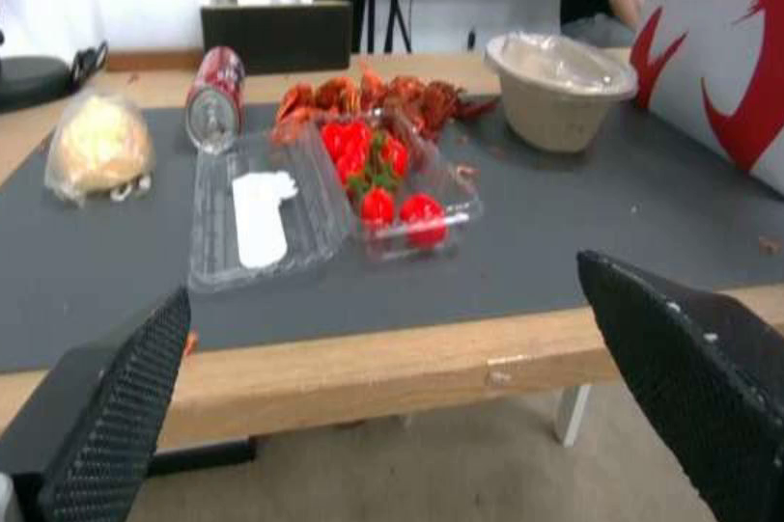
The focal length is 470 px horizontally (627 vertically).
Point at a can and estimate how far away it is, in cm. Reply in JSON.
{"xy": [214, 96], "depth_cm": 46.6}
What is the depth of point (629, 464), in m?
1.18
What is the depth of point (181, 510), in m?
1.07
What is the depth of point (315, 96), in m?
0.54
